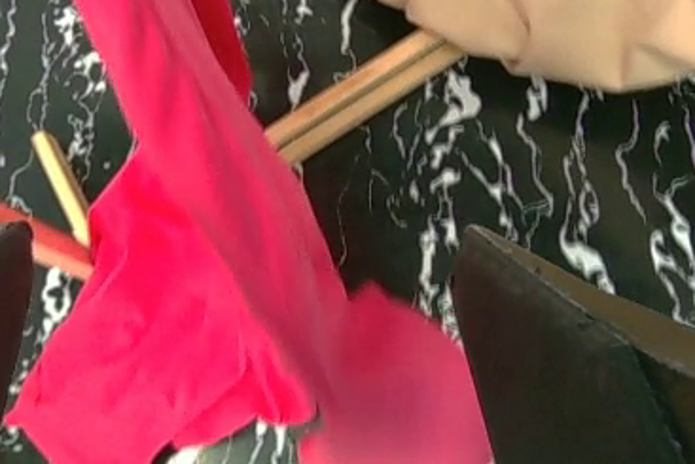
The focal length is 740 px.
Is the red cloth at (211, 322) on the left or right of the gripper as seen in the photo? Left
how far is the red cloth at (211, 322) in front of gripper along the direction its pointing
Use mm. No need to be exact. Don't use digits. One hundred fifty-four millimetres
